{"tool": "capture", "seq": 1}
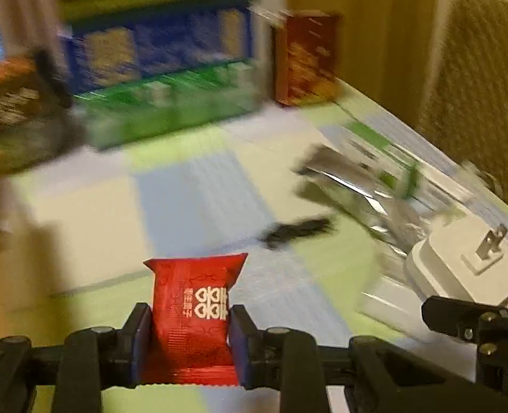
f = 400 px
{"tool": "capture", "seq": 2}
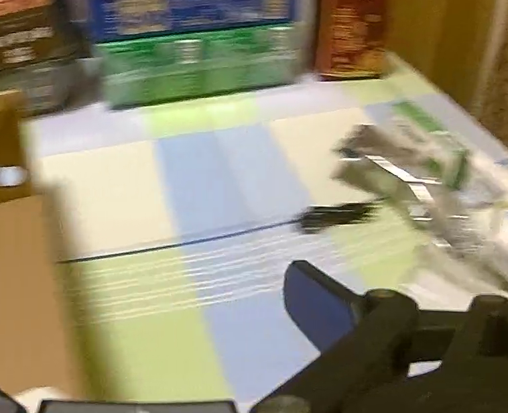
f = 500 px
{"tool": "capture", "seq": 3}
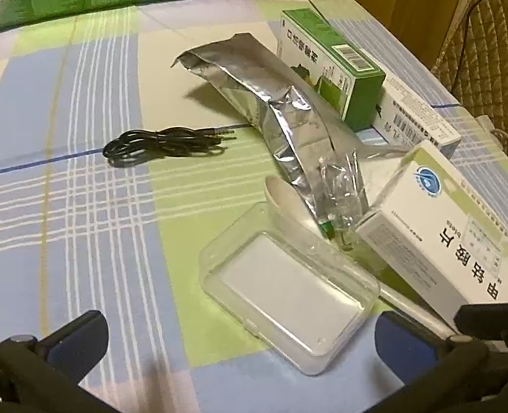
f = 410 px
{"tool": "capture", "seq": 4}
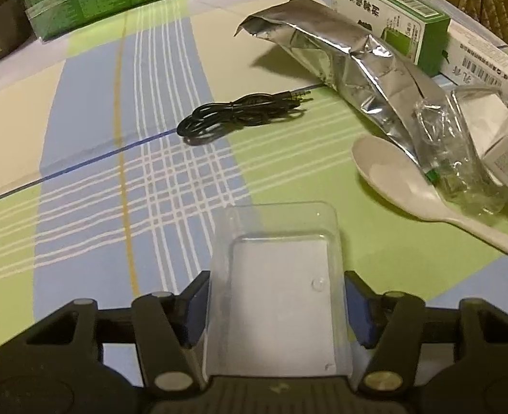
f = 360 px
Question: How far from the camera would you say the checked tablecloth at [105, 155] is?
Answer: Estimated at 0.239 m.

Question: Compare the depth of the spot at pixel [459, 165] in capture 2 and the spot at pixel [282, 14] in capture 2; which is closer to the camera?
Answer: The spot at pixel [459, 165] in capture 2 is the nearer one.

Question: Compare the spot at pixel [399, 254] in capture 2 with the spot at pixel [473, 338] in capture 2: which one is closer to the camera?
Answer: The spot at pixel [473, 338] in capture 2 is closer.

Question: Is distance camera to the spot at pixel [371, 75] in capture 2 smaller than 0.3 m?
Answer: Nope

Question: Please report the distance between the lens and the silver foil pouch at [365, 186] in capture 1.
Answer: About 0.415 m from the camera.

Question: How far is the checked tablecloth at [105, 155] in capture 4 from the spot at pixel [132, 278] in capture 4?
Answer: Straight line: 0.101 m.

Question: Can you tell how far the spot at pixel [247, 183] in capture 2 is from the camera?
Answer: 0.543 m, roughly.

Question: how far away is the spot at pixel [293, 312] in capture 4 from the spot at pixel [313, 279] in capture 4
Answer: Approximately 0.018 m.

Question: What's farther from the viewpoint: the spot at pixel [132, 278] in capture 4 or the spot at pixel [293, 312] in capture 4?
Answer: That's the spot at pixel [132, 278] in capture 4.

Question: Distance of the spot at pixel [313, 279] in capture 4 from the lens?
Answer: About 0.159 m.

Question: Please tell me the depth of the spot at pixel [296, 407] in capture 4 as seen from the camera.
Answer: The depth is 0.055 m.

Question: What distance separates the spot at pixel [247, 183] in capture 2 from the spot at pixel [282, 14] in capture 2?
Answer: Looks like 0.250 m.

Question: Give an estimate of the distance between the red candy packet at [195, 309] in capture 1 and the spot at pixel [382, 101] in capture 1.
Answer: That's roughly 1.037 m.

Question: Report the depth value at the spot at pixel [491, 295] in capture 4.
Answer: 0.151 m.

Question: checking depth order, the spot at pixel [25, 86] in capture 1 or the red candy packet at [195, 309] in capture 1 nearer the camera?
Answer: Pretty sure it's the red candy packet at [195, 309] in capture 1.

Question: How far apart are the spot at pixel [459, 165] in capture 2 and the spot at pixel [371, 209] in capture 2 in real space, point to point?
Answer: Roughly 0.111 m in a straight line.

